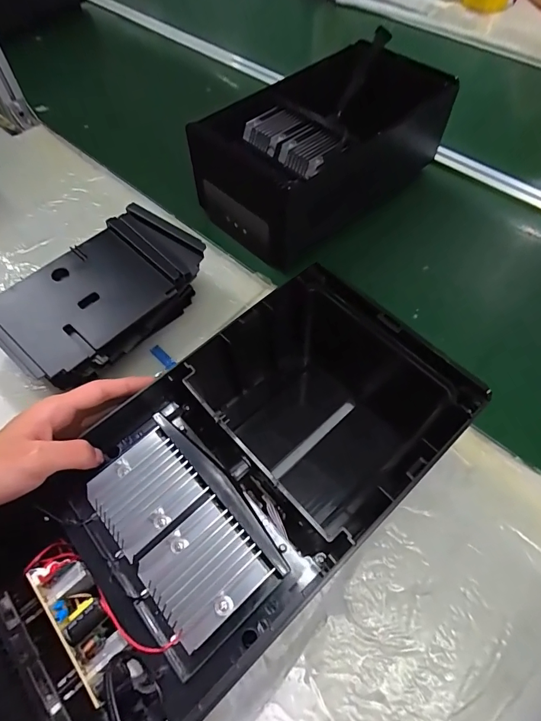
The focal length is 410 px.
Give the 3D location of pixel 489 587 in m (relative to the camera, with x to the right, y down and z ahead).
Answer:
(0.193, 0.200, 0.361)

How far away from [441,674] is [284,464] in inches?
8.42

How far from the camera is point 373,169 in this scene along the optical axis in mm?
551

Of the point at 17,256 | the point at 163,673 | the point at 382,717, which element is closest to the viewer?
the point at 163,673

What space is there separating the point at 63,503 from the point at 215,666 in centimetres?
16.2

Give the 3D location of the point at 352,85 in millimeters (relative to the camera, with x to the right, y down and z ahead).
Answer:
(122, -411, 610)

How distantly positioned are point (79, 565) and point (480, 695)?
1.092ft

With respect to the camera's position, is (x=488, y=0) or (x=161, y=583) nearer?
(x=161, y=583)

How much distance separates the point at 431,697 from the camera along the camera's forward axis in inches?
12.85

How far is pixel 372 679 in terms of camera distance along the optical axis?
33.4cm

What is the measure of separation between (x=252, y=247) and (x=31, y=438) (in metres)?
0.411

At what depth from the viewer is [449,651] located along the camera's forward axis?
0.340m

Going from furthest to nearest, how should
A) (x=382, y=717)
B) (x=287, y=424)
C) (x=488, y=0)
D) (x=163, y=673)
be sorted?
1. (x=488, y=0)
2. (x=287, y=424)
3. (x=382, y=717)
4. (x=163, y=673)

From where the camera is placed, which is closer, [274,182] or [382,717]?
[382,717]

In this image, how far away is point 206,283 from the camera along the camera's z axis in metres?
0.555

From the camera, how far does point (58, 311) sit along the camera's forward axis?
436mm

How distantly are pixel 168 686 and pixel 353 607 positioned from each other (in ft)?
0.555

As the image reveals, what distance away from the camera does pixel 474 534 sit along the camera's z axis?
1.259 feet

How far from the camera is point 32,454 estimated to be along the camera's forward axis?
0.886 feet

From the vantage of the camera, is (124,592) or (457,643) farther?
(457,643)

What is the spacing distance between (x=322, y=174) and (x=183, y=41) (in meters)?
0.820

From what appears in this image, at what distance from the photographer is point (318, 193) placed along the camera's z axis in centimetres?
51.4

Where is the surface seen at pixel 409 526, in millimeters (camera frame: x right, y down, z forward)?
(133, 159, 391)
